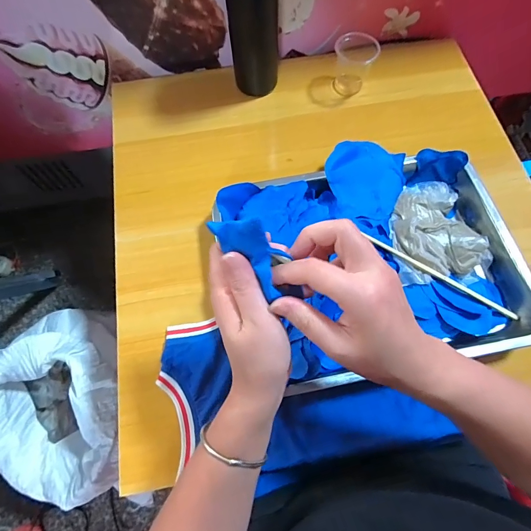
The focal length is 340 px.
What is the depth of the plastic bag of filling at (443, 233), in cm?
42.6
